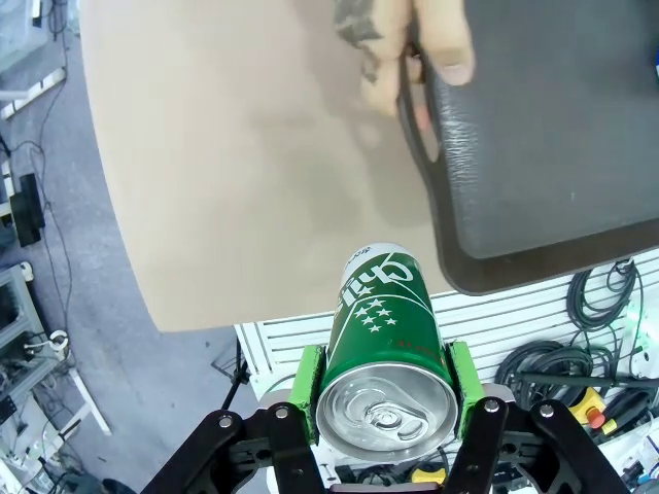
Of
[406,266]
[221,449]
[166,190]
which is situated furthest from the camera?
[166,190]

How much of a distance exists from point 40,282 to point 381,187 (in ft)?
6.545

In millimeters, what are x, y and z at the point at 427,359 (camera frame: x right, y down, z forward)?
(31, 34, 110)

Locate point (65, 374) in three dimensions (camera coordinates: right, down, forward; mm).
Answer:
(-1608, 748, 1783)

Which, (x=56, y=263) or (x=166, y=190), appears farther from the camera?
(x=56, y=263)

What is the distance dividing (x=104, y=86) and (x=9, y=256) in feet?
6.234

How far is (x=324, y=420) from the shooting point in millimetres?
115

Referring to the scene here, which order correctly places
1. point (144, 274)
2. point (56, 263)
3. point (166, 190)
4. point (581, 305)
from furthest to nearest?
1. point (56, 263)
2. point (581, 305)
3. point (144, 274)
4. point (166, 190)

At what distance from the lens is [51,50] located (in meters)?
1.199

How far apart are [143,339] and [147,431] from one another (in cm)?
69.4

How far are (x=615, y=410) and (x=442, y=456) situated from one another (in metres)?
0.478

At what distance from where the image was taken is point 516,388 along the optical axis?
26.05 inches

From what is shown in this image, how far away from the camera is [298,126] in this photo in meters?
0.433

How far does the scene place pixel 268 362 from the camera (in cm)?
71.2

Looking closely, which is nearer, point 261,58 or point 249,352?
point 261,58

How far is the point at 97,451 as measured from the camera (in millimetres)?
2001

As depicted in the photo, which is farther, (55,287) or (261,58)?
(55,287)

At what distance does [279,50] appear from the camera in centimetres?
40.4

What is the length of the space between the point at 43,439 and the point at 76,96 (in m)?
2.041

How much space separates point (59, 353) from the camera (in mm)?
1649

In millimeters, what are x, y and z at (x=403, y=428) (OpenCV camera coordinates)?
(25, 60, 114)

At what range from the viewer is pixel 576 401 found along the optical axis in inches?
26.20

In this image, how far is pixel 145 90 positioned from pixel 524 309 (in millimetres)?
735
